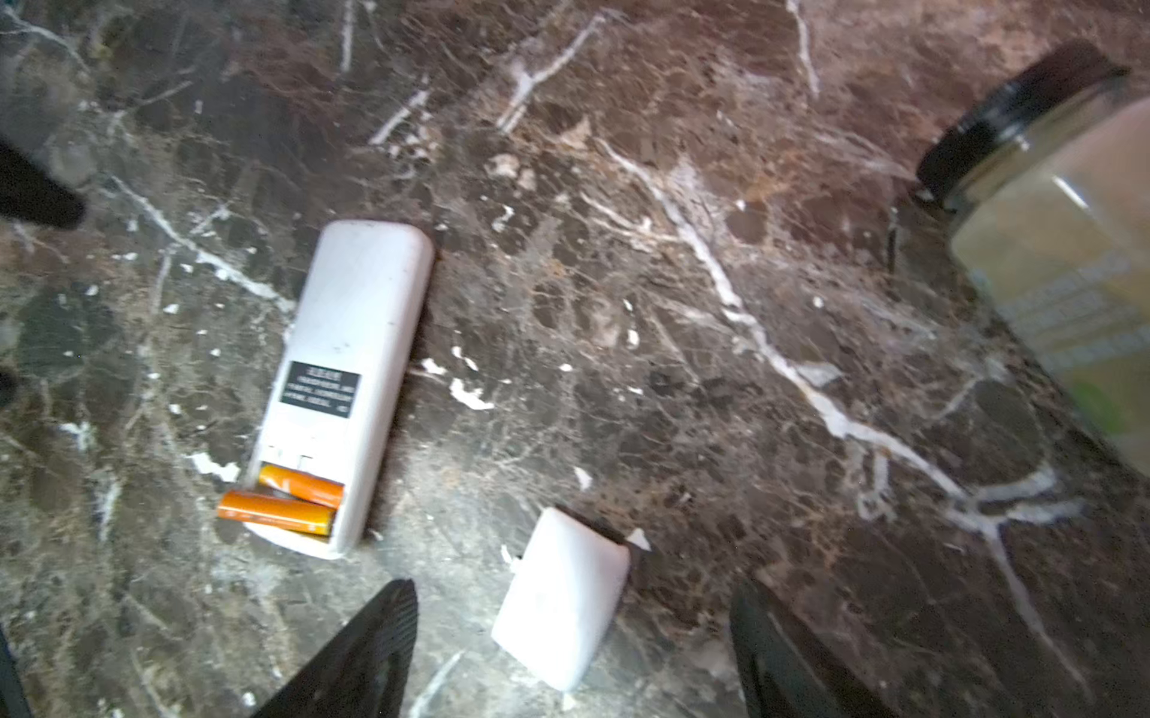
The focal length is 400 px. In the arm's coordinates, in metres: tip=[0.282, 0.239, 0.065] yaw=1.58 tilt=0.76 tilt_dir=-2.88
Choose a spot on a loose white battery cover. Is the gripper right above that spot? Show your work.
Loose white battery cover: pixel (560, 621)
Spot straight below the gripper: (599, 565)
Gap right in the picture ≈ -0.013 m
Gap up in the picture ≈ -0.018 m
Picture right, in the arm's axes = (cos(yaw), sin(yaw)) = (cos(1.58), sin(1.58)) = (-0.009, 1.000)
Picture up, in the arm's axes = (-sin(yaw), cos(yaw)) = (-1.000, -0.009)
Move = gap right · picture right + gap up · picture up = -0.013 · (-0.009, 1.000) + (-0.018) · (-1.000, -0.009) = (0.018, -0.013) m
Goal = tip + move = (0.282, 0.239) + (0.018, -0.013) = (0.300, 0.226) m
Length of the move = √(0.018² + (-0.013)²) = 0.022 m
Lined up (within 0.02 m)? 0.022 ≥ 0.02, so no
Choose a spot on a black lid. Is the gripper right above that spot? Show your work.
Black lid: pixel (1004, 118)
Spot straight below the gripper: (599, 565)
Gap right in the picture ≈ 0.119 m
Gap up in the picture ≈ 0.114 m
Picture right, in the arm's axes = (cos(yaw), sin(yaw)) = (cos(1.58), sin(1.58)) = (-0.009, 1.000)
Picture up, in the arm's axes = (-sin(yaw), cos(yaw)) = (-1.000, -0.009)
Move = gap right · picture right + gap up · picture up = 0.119 · (-0.009, 1.000) + 0.114 · (-1.000, -0.009) = (-0.115, 0.118) m
Goal = tip + move = (0.282, 0.239) + (-0.115, 0.118) = (0.167, 0.357) m
Length of the move = √((-0.115)² + 0.118²) = 0.165 m
Lined up (within 0.02 m)? 0.165 ≥ 0.02, so no
